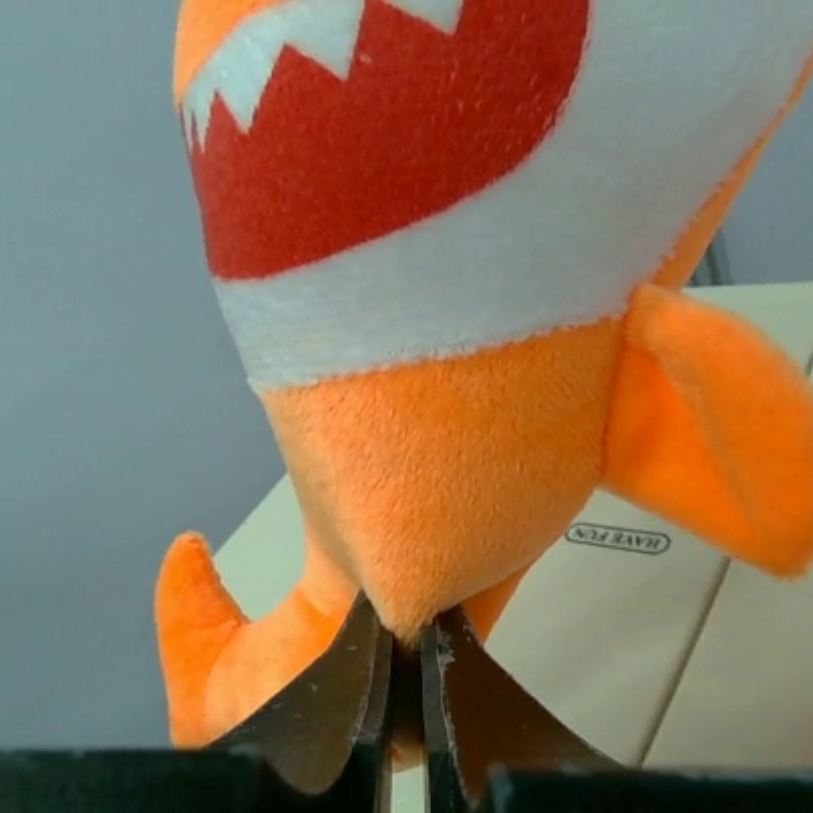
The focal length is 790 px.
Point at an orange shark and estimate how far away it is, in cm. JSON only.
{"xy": [465, 200], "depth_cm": 9.9}
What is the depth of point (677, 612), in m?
0.253
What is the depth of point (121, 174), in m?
0.572
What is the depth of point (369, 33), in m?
0.091
